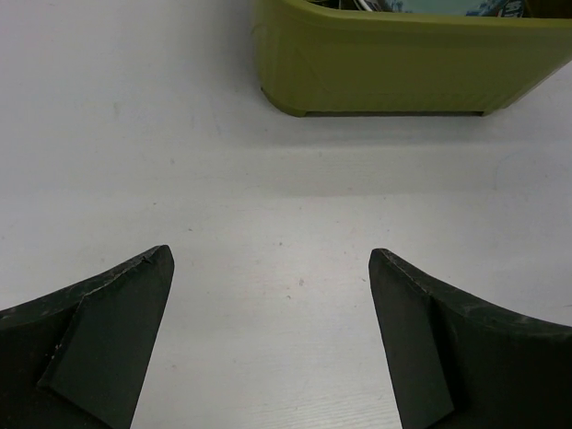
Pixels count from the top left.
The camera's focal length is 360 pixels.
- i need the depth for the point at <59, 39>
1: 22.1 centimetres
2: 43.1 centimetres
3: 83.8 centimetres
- 2
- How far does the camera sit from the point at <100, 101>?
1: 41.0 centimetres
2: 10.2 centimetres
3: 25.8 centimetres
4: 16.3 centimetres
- 1
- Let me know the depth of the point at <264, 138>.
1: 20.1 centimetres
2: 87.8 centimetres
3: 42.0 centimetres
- 3
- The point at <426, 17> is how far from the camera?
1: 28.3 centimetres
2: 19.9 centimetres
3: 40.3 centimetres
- 1
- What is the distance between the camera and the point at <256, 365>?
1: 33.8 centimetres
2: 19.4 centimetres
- 1
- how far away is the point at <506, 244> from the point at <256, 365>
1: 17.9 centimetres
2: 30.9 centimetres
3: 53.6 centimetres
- 2
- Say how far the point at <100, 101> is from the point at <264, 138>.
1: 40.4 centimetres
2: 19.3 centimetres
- 2
